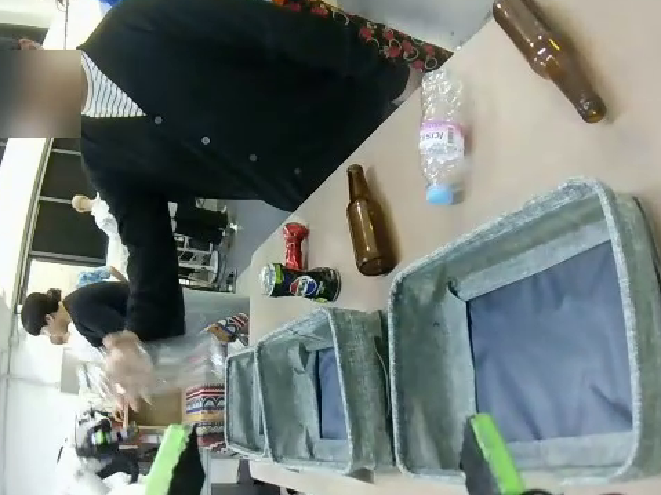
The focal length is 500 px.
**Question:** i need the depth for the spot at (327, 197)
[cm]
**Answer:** About 94.4 cm.

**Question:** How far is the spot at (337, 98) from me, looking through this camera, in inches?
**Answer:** About 37.4 in.

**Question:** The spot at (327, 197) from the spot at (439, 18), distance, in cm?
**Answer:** About 152.5 cm.

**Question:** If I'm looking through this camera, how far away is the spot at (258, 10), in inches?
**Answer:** About 31.9 in.

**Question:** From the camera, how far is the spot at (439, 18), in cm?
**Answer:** About 203.8 cm.

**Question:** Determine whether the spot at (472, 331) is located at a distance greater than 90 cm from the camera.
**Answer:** No.

